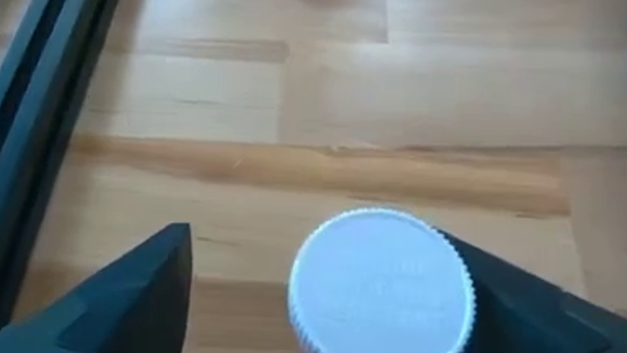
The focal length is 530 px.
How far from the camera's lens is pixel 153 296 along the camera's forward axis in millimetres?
77

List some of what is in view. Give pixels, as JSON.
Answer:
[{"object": "white cap", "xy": [381, 296]}]

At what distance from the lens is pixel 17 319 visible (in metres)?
0.155

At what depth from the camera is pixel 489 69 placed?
22.0 cm

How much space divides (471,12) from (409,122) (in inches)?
2.70

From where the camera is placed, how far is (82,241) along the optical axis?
0.557ft

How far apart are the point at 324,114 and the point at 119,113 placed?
80 mm

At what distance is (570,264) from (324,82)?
10.8cm

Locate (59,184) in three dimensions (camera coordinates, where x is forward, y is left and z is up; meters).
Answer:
(0.180, 0.091, -0.003)

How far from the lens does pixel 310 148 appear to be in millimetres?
196

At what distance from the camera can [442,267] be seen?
0.086m

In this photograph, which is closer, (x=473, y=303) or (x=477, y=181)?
(x=473, y=303)

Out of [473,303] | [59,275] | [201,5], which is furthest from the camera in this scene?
[201,5]

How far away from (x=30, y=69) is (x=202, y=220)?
9.2cm

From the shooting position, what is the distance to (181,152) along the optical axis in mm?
192

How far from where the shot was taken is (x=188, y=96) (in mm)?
205

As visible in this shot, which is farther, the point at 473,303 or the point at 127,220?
the point at 127,220

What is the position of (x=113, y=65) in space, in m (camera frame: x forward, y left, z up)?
(0.210, 0.083, 0.046)
